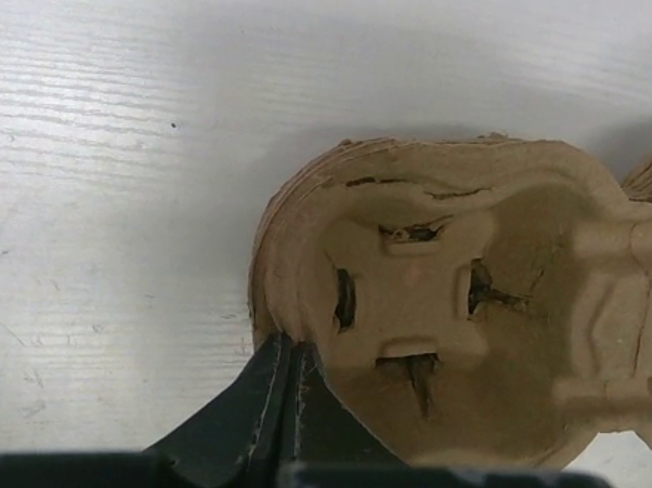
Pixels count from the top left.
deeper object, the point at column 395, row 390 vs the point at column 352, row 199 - The point at column 395, row 390.
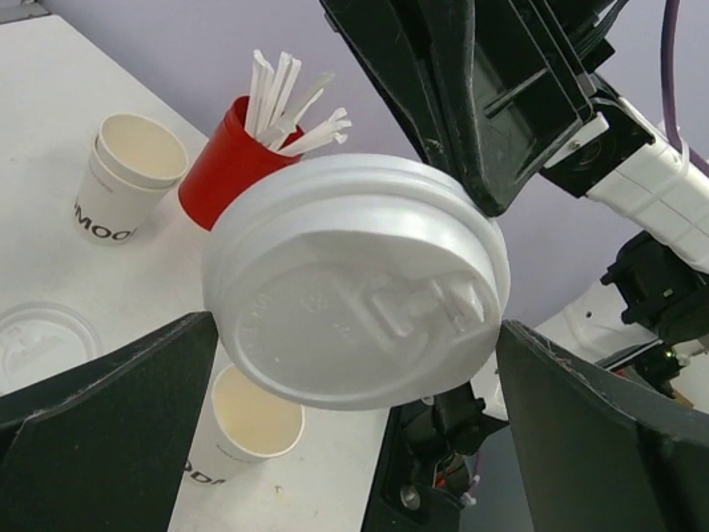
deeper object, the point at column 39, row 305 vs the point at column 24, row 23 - The point at column 24, row 23.
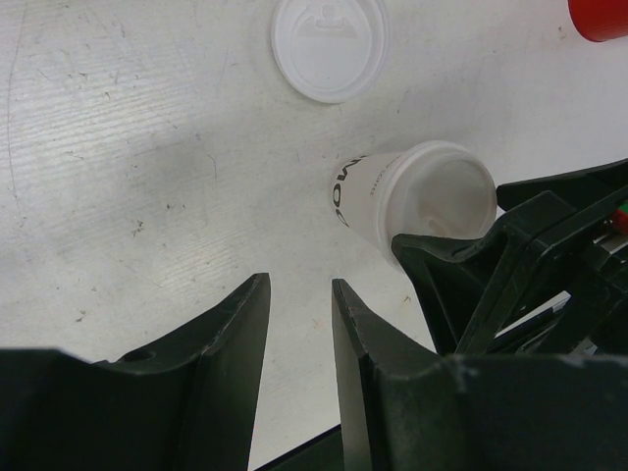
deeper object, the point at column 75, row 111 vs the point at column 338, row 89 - The point at column 338, row 89.
